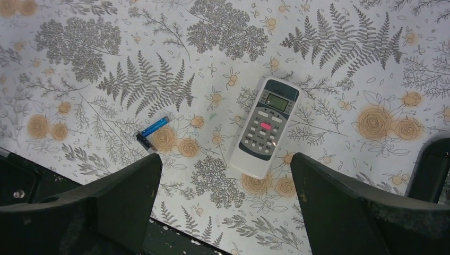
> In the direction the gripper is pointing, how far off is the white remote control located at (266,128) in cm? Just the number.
11.2
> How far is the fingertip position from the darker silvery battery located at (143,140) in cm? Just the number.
21.9
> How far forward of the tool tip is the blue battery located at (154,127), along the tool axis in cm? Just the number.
13.3
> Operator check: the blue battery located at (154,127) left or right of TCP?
left
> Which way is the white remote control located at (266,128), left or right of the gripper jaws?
right
